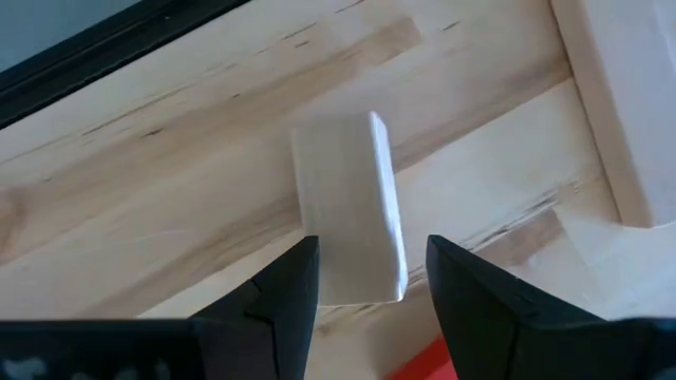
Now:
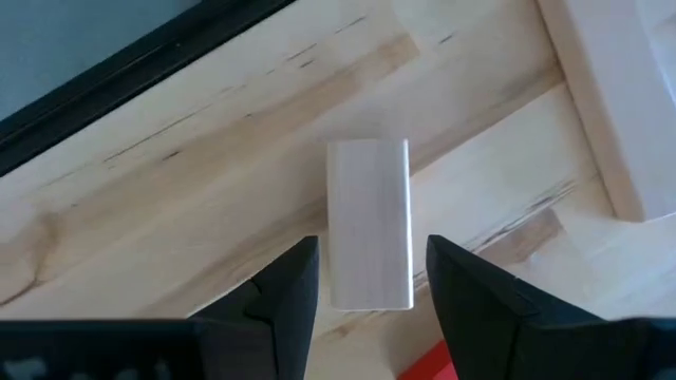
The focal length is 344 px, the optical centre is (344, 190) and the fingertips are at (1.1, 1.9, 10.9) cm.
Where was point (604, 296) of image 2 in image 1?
[607, 302]
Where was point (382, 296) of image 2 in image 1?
[372, 290]
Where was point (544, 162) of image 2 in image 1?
[547, 160]
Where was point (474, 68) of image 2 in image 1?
[479, 57]
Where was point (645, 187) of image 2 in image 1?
[654, 191]
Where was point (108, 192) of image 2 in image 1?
[83, 168]
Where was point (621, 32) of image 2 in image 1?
[635, 28]
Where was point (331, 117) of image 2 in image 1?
[325, 101]
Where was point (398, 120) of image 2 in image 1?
[395, 108]
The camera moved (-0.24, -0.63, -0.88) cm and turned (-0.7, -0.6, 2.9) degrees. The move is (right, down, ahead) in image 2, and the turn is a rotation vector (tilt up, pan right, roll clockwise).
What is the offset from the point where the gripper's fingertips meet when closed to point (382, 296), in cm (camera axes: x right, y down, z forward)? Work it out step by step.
Same point in image 1: (372, 290)
Lens distortion: small
With the camera's turn undone = (372, 290) rotated by (0.7, 0.6, -2.9) degrees = (380, 284)
Disparity in y = 284 - 296 = -12 px
Pixels from centre = 284 - 190 = 94 px
Depth = (focal length * move down - pixels from centre * move ahead) / disparity = (344 * (-0.63) - 94 * (-0.88)) / (-12) = (-216.72 - (-82.72)) / (-12) = -134 / (-12) = 11.2 cm
Right of the camera = (x - centre x) * depth / focal length = (382 - 344) * 11.2 / 344 = 1.2 cm
Down from the camera = (y - centre y) * depth / focal length = (296 - 190) * 11.2 / 344 = 3.5 cm
Offset = (right, down, depth) - fingertips = (1.2, 3.5, 11.2) - (1.1, 1.9, 10.9) = (0.1, 1.6, 0.3) cm
Between the fingers? maybe
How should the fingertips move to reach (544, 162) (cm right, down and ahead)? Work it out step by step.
Same point in image 1: (547, 160)
Lens distortion: small
With the camera's turn undone = (547, 160) rotated by (0.7, 0.6, -2.9) degrees = (550, 145)
Disparity in y = 145 - 162 = -17 px
Pixels from centre = 145 - 190 = -45 px
Depth = (focal length * move down - pixels from centre * move ahead) / disparity = (344 * (-0.63) - (-45) * (-0.88)) / (-17) = (-216.72 - 39.6) / (-17) = -256.32 / (-17) = 15.1 cm
Right of the camera = (x - centre x) * depth / focal length = (544 - 344) * 15.1 / 344 = 8.8 cm
Down from the camera = (y - centre y) * depth / focal length = (162 - 190) * 15.1 / 344 = -1.2 cm
Offset = (right, down, depth) - fingertips = (8.8, -1.2, 15.1) - (1.1, 1.9, 10.9) = (7.7, -3.1, 4.2) cm
Between the fingers? no
